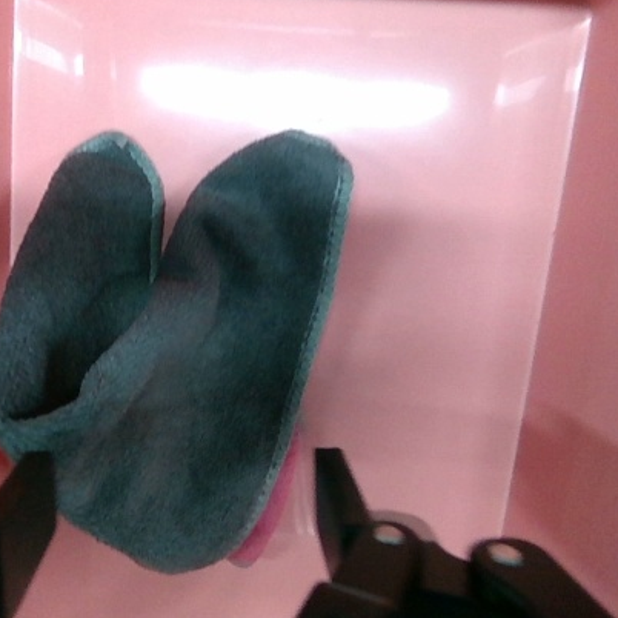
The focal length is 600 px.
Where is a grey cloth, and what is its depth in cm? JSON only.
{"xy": [168, 446], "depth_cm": 18.2}
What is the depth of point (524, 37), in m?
0.222
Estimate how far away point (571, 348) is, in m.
0.224
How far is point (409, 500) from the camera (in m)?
0.258
